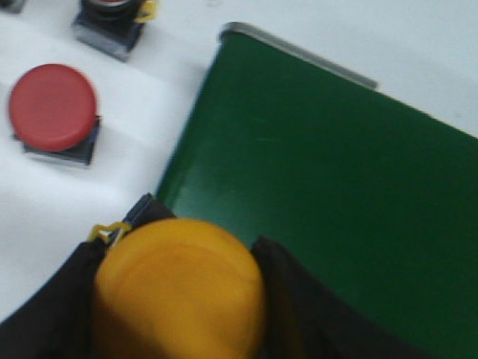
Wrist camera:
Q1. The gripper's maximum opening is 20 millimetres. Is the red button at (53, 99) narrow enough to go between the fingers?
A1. no

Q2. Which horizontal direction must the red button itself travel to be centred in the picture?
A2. right

